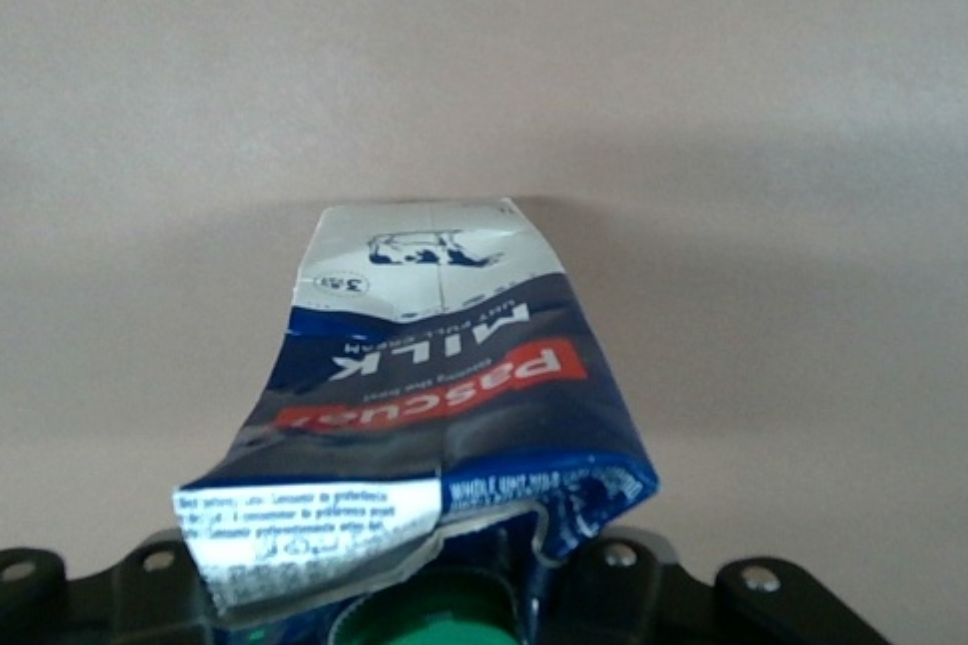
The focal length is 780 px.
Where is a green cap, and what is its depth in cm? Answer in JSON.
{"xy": [432, 640], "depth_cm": 11.4}
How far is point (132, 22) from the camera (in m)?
0.34
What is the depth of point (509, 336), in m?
0.16
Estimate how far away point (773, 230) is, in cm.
34.7
